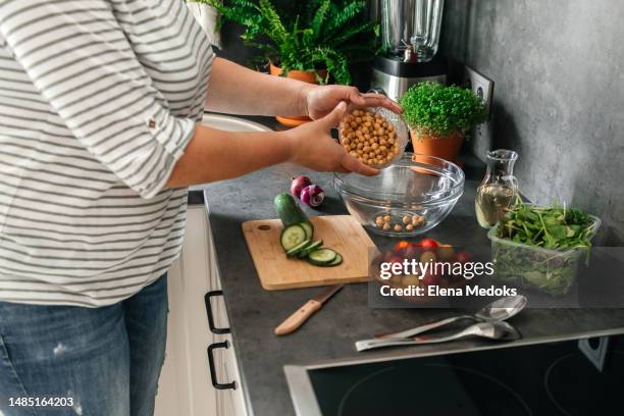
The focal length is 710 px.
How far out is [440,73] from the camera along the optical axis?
5.66 ft

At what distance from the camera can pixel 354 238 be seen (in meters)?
1.32

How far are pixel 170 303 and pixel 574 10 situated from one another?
1016 millimetres

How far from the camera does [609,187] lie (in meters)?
1.21

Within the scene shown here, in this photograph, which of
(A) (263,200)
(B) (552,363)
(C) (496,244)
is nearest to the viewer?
(B) (552,363)

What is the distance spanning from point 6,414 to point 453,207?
88cm

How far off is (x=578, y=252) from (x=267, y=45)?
1210 millimetres

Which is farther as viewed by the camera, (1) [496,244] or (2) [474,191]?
(2) [474,191]

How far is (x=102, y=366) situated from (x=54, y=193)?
0.99ft

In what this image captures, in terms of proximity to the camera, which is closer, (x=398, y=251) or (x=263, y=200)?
(x=398, y=251)

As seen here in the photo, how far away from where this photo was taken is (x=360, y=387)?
35.6 inches

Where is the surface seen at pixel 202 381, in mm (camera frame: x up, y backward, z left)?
(-410, -1667, 259)

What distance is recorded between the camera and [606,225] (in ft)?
4.05

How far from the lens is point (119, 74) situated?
2.66 ft

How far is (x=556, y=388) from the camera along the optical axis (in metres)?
0.89

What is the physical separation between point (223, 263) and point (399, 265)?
12.7 inches

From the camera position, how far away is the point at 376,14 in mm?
2037

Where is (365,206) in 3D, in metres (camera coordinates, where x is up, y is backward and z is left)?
(0.00, -1.35, -0.10)

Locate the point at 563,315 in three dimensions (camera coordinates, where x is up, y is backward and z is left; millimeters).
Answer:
(-164, -1079, -384)

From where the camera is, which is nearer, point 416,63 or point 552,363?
point 552,363

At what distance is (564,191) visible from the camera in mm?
1346

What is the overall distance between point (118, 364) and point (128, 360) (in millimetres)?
58

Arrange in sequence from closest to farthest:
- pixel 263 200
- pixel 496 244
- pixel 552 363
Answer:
pixel 552 363 → pixel 496 244 → pixel 263 200
